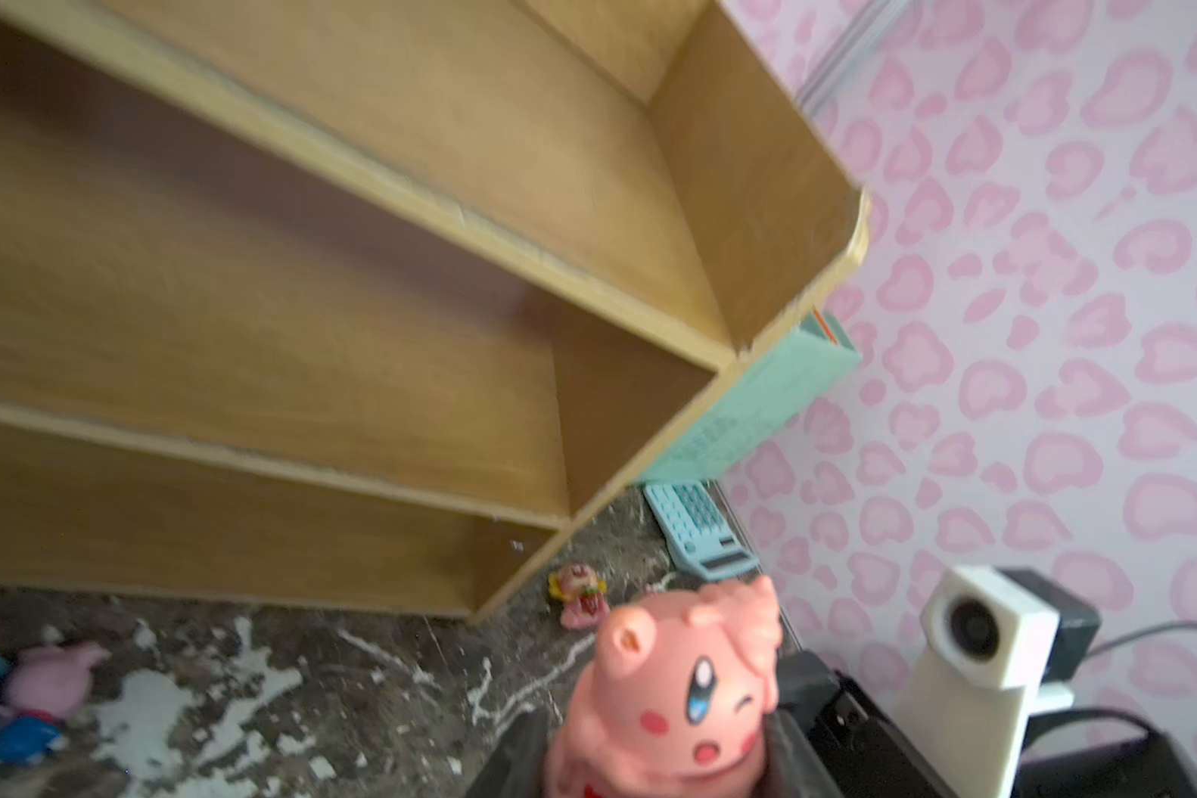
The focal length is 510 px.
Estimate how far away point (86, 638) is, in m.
0.290
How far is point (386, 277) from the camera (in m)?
0.342
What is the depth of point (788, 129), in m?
0.252
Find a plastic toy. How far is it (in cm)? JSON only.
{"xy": [675, 731], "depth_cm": 7.5}
